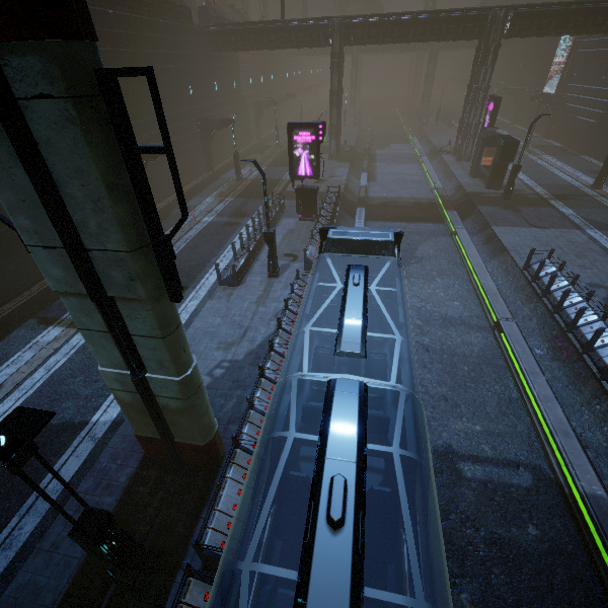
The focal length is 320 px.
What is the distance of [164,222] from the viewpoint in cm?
2310

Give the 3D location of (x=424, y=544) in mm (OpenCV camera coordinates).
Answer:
(3038, 6100, 8297)

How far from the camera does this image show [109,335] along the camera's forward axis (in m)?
6.29

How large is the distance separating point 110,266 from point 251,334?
8.31m

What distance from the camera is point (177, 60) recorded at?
27.1 metres

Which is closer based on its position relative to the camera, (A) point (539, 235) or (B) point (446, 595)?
(B) point (446, 595)

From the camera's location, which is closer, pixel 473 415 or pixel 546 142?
pixel 473 415

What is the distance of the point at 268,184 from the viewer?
97.4 ft

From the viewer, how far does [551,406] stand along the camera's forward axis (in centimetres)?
1061

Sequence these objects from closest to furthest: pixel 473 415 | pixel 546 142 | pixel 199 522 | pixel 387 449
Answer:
pixel 387 449, pixel 199 522, pixel 473 415, pixel 546 142

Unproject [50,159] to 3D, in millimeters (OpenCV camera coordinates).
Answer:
(-3366, -1913, 4241)

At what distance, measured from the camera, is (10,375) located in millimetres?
11774

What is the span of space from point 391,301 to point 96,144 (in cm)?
824

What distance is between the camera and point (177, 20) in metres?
27.6

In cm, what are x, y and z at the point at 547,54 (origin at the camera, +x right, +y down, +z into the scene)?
(3295, -3379, 4410)

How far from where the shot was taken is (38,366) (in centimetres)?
1209

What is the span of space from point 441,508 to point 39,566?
9.82 metres

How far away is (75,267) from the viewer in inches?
202

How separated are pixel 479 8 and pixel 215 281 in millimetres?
32262

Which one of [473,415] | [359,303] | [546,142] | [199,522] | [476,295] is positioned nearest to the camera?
[359,303]

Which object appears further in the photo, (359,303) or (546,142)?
(546,142)

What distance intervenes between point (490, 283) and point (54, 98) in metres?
17.7

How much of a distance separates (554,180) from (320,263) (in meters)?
29.4
